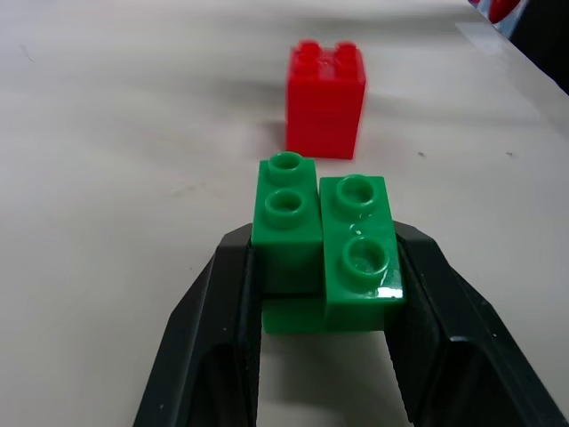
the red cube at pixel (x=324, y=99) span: 2 inches
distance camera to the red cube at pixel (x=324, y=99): 6 inches
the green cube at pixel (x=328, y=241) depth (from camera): 3 inches
